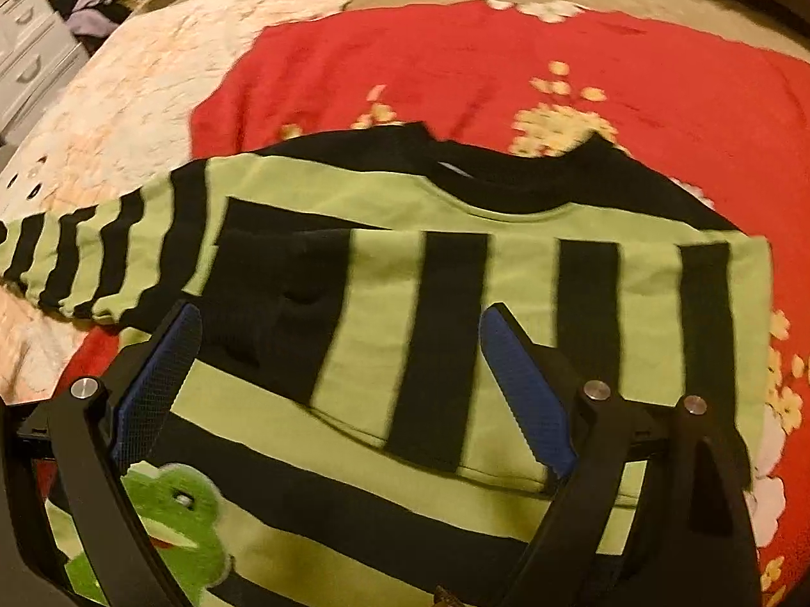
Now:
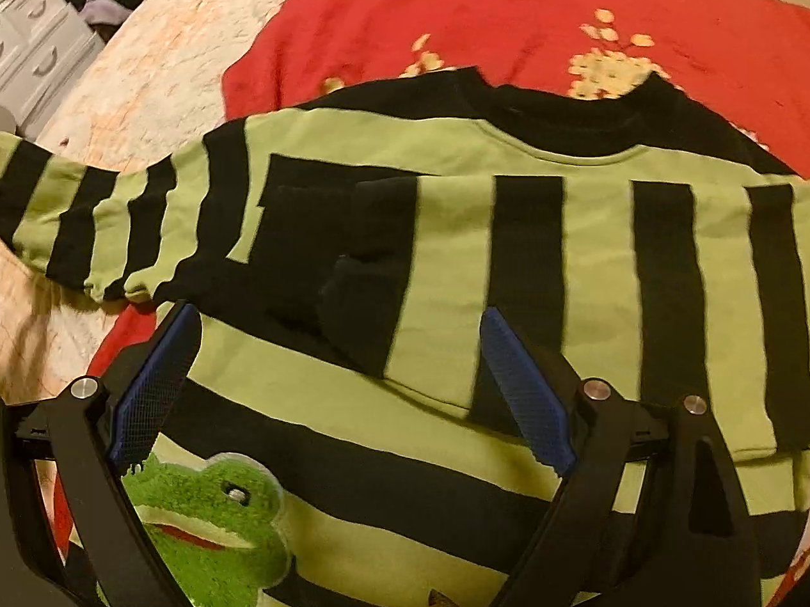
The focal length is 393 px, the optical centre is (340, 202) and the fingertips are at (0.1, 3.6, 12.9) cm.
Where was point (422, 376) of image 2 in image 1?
[345, 407]
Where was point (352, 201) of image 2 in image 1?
[292, 249]
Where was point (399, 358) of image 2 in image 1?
[326, 390]
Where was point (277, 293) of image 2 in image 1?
[224, 325]
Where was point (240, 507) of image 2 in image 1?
[186, 511]
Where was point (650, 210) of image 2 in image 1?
[575, 268]
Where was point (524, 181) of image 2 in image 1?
[452, 237]
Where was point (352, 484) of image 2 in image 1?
[281, 497]
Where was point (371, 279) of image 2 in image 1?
[304, 319]
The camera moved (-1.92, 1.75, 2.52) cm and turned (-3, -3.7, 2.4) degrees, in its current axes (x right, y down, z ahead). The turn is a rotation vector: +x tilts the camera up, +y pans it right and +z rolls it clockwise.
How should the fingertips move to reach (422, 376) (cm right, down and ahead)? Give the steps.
In image 1: (345, 407)
Lens distortion: too large to triangulate
Depth ≈ 16.9 cm
Right of the camera ≈ 3.8 cm
Down from the camera ≈ 8.2 cm
From the fingertips = (right, down, depth) - fingertips = (3.8, 8.2, 16.9) - (0.1, 3.6, 12.9) = (3.7, 4.6, 4.0) cm
If I closed now, would that point be between the fingertips? no
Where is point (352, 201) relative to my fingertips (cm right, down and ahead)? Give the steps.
In image 1: (292, 249)
Lens distortion: small
Corrected for the turn = (292, 249) rotated by (3, 3.7, -2.4) degrees = (319, 229)
Shift in x = 319 - 352 = -33 px
Pixels from centre = 319 - 340 = -21 px
Depth = (focal length · move right - pixels from centre · move ahead) / shift = (393 · (-1.92) - (-21) · 2.52) / (-33) = (-754.56 - (-52.92)) / (-33) = -701.64 / (-33) = 21.3 cm
Right of the camera = (x - centre x) · depth / focal length = (352 - 340) · 21.3 / 393 = 0.7 cm
Down from the camera = (y - centre y) · depth / focal length = (201 - 202) · 21.3 / 393 = -0.1 cm
From the fingertips = (right, down, depth) - fingertips = (0.7, -0.1, 21.3) - (0.1, 3.6, 12.9) = (0.6, -3.7, 8.4) cm
If I closed now, would that point be between the fingertips? no
